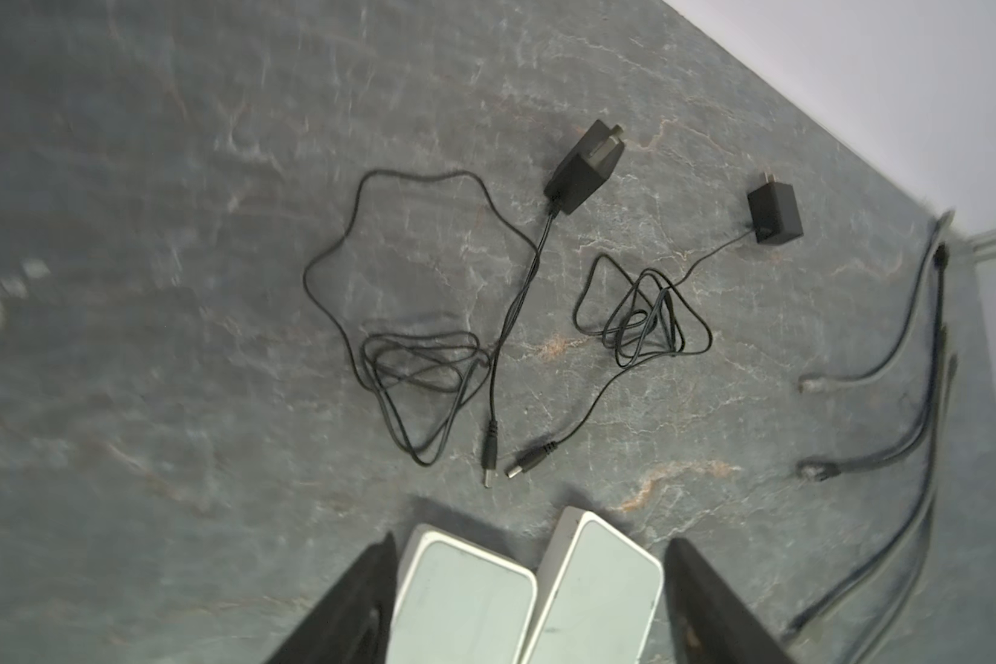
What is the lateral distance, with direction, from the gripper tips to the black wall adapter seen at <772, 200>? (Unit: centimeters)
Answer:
23.9 cm to the right.
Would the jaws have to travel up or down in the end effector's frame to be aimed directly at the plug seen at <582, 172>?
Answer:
Up.
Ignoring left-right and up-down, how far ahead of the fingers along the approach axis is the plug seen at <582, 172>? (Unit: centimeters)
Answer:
Around 22.0 cm.
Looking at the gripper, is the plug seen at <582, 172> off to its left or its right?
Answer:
Right.
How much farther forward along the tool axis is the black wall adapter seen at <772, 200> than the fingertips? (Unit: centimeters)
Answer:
Around 32.6 cm.
